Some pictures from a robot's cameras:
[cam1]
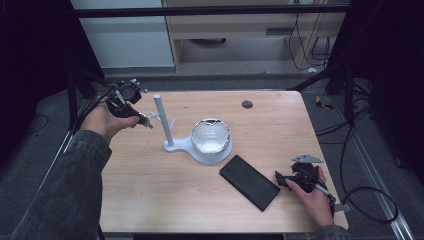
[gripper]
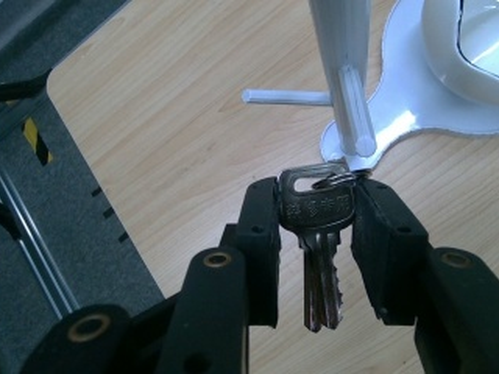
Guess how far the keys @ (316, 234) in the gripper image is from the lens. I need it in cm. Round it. 10 centimeters
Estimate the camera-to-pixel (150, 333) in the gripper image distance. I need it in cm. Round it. 7 centimeters
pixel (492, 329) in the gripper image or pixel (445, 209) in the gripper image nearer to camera Pixel (492, 329) in the gripper image
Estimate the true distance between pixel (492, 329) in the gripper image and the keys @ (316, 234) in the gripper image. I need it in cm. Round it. 6 centimeters
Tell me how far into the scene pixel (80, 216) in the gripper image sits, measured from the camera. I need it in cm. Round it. 115 centimeters
